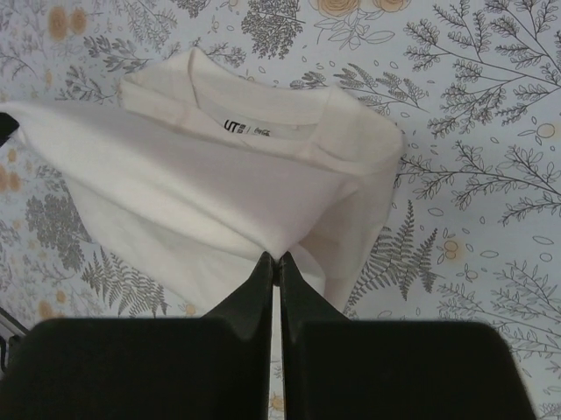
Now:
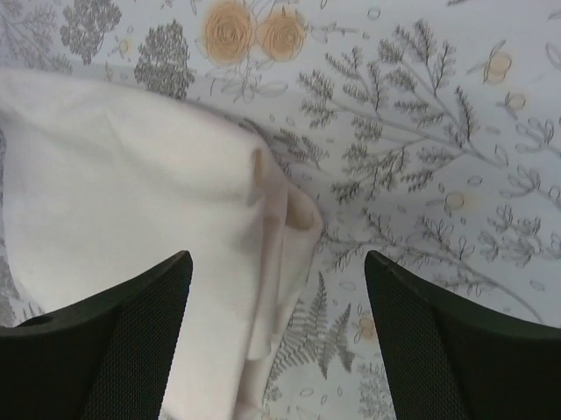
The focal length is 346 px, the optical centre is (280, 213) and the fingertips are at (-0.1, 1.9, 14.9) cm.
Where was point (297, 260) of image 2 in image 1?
[388, 190]
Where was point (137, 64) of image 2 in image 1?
[245, 16]
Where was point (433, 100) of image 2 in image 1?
[533, 42]
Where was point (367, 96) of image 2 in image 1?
[471, 41]
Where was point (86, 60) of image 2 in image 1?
[192, 14]
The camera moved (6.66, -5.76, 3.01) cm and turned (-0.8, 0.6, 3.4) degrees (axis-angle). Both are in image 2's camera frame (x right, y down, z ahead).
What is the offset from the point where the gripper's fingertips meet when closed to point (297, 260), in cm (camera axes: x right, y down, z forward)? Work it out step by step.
In image 1: (388, 190)
Lens distortion: small
With the camera's turn undone = (388, 190) rotated by (0.8, -0.6, -3.4) degrees = (382, 179)
Shift in x = 382 - 297 = 85 px
Pixels from centre = 382 - 280 = 102 px
Depth = (focal length * move right - pixels from centre * move ahead) / shift = (346 * 6.66 - 102 * 3.01) / 85 = (2304.36 - 307.02) / 85 = 1997.34 / 85 = 23.5 cm
Right of the camera = (x - centre x) * depth / focal length = (297 - 280) * 23.5 / 346 = 1.2 cm
Down from the camera = (y - centre y) * depth / focal length = (260 - 213) * 23.5 / 346 = 3.2 cm
From the fingertips = (right, down, depth) - fingertips = (1.2, 3.2, 23.5) - (-0.1, 1.9, 14.9) = (1.3, 1.3, 8.6) cm
Between the fingers? no
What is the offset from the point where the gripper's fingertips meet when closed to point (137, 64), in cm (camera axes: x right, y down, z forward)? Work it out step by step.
In image 1: (245, 16)
Lens distortion: small
With the camera's turn undone = (245, 16) rotated by (0.8, -0.6, -3.4) degrees = (229, 12)
Shift in x = 229 - 137 = 92 px
Pixels from centre = 229 - 280 = -51 px
Depth = (focal length * move right - pixels from centre * move ahead) / shift = (346 * 6.66 - (-51) * 3.01) / 92 = (2304.36 - (-153.51)) / 92 = 2457.87 / 92 = 26.7 cm
Right of the camera: about -11.2 cm
Down from the camera: about -11.7 cm
From the fingertips = (right, down, depth) - fingertips = (-11.2, -11.7, 26.7) - (-0.1, 1.9, 14.9) = (-11.1, -13.6, 11.8) cm
Between the fingers? no
